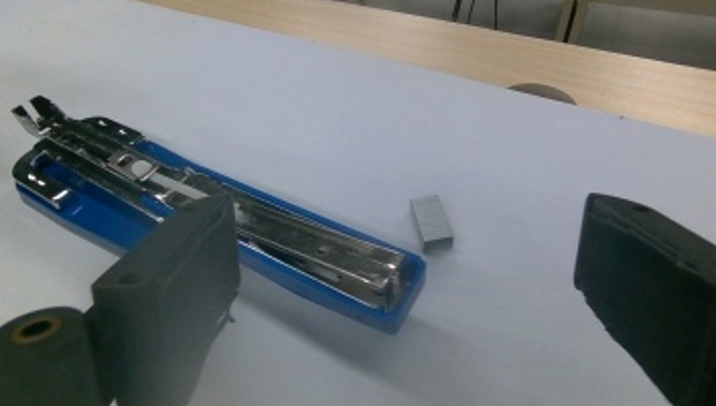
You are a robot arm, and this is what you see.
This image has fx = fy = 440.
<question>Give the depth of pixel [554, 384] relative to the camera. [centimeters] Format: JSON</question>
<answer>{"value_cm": 14.5}</answer>
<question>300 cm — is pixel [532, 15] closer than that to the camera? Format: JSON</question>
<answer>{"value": true}</answer>
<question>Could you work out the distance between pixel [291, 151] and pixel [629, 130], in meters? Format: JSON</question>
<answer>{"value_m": 0.175}</answer>
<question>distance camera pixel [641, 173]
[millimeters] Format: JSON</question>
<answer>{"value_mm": 200}</answer>
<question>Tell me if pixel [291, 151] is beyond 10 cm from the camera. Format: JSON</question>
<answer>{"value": true}</answer>
